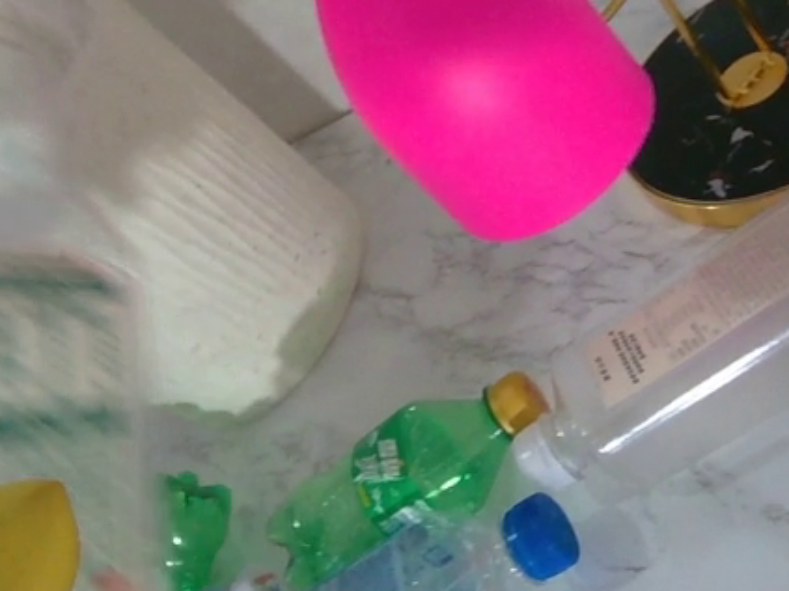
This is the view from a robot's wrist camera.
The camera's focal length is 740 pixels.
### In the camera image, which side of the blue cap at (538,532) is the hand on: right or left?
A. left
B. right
A

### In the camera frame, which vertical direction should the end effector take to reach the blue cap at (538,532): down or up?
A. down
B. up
A

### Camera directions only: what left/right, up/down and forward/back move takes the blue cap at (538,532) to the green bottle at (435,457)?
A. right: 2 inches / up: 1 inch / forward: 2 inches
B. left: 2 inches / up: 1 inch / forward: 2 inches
B

